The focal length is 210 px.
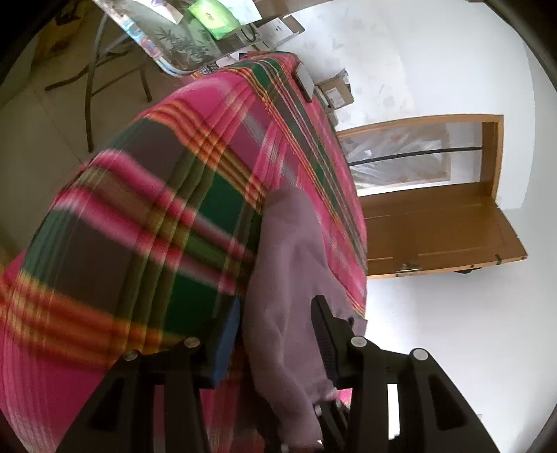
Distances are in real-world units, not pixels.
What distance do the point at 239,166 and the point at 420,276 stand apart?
1774 millimetres

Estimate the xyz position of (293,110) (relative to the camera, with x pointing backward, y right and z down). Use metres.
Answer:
(-0.293, 0.029, -0.217)

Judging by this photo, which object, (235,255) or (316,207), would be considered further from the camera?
(316,207)

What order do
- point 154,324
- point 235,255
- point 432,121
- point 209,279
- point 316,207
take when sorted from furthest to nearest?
point 432,121 > point 316,207 > point 235,255 > point 209,279 > point 154,324

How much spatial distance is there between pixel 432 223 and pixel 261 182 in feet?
5.90

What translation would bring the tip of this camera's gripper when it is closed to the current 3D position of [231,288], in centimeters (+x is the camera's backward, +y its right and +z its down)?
(-1.7, -3.2, -0.4)

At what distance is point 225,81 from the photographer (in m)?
0.15

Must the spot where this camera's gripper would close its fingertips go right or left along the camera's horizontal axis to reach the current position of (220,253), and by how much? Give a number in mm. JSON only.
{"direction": "left", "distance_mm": 38}

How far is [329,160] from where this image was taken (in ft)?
1.44

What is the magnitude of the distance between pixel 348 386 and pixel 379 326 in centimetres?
165.3

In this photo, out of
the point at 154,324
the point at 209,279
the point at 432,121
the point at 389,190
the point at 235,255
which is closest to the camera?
the point at 154,324

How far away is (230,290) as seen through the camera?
0.15 m

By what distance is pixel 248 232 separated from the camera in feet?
0.56

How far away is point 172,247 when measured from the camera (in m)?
0.11

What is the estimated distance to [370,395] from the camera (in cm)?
5.1

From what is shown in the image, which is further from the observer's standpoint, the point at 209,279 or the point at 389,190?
the point at 389,190

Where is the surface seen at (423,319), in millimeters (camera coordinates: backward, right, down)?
(-1241, 1110, 556)

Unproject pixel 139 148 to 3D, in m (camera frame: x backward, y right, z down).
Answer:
(-0.091, -0.075, -0.053)

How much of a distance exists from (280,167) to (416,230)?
5.473 ft

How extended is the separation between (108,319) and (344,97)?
58.49 inches

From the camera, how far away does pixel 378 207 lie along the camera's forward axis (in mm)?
1889

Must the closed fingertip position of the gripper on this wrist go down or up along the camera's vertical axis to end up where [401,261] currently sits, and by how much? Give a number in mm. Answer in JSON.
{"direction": "down", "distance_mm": 81}

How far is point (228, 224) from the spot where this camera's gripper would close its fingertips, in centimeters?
6.4

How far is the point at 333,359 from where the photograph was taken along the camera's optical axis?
7.6 centimetres

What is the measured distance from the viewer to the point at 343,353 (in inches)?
2.98

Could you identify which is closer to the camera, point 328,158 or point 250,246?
point 250,246

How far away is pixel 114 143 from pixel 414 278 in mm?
1860
